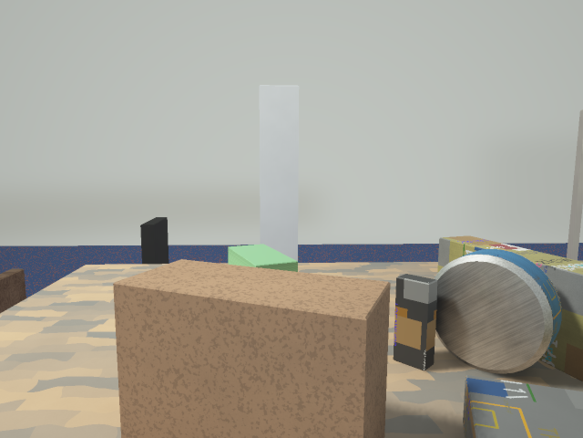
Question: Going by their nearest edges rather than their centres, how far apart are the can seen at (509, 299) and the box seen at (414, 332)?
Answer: 0.4 in

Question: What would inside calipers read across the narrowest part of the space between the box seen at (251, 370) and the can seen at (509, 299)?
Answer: 4.4 in

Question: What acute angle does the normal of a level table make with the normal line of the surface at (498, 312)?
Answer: 90 degrees

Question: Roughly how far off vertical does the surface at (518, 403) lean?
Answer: 90 degrees

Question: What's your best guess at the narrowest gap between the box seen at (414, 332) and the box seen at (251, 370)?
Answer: 3.4 in

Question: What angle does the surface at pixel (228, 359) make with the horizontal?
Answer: 90 degrees

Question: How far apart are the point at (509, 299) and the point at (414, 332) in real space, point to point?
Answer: 2.7 in

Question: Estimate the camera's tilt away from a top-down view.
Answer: 82 degrees

